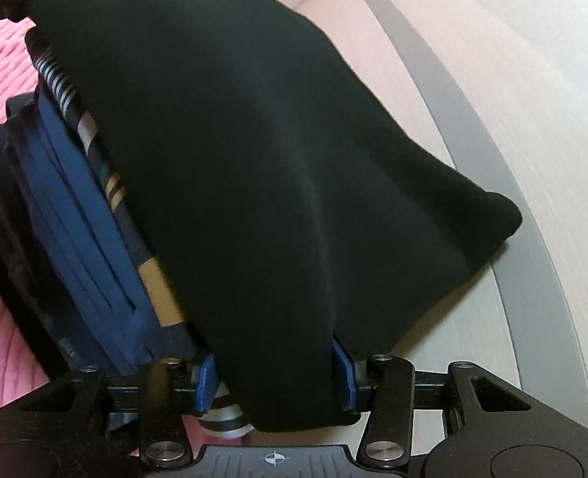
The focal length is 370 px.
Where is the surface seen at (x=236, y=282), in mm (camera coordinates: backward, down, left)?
(-112, 13, 17)

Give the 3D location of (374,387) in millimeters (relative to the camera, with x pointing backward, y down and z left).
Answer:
(-91, 38, -21)

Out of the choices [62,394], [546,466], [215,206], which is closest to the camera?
[546,466]

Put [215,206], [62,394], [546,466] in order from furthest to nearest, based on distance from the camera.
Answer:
[215,206] → [62,394] → [546,466]

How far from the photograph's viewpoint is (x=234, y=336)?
11.7 centimetres

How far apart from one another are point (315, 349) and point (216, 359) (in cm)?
3.3

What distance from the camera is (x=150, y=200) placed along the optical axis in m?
0.112

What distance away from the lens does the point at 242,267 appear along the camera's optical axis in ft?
0.364

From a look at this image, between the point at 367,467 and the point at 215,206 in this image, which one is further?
the point at 215,206

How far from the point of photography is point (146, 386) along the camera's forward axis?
79 millimetres

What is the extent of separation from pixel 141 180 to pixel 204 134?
0.025m

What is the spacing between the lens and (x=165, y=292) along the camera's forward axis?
11.7 cm

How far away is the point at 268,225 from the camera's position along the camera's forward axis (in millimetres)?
111

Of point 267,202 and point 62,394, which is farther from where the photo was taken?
point 267,202

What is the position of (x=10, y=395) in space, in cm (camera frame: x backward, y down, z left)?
(-19.4, 11.0, 20.1)

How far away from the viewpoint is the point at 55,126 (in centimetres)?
15.3

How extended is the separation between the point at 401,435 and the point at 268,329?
0.063 meters

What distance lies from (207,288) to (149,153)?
0.046m

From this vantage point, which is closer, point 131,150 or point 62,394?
point 62,394

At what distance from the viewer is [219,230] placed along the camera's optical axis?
4.34 inches

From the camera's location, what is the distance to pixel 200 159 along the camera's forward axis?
0.362ft

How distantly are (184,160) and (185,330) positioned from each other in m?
0.054

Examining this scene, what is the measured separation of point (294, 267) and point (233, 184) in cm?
3.1
